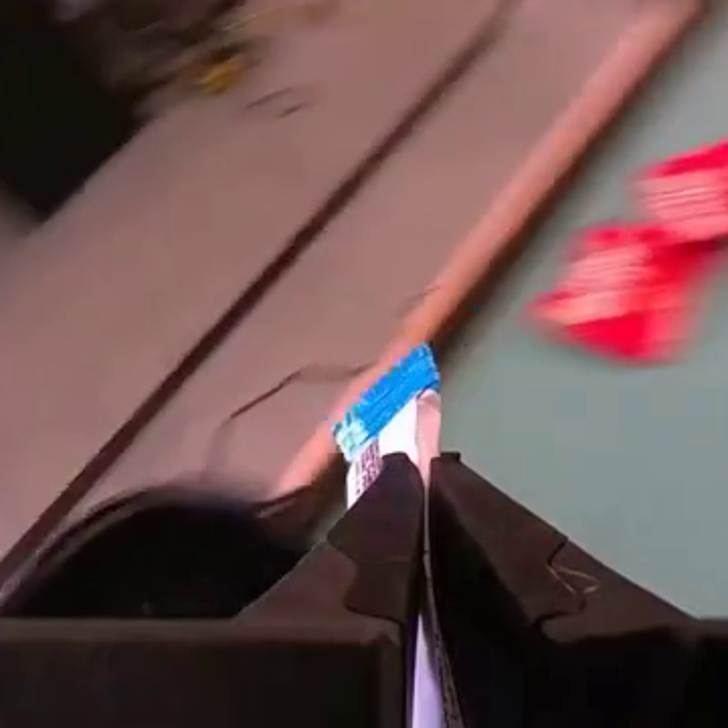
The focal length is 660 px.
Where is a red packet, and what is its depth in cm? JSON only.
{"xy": [623, 304], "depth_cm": 35.4}
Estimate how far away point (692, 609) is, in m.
0.274
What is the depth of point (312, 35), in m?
2.383
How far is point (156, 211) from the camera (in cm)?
214.8
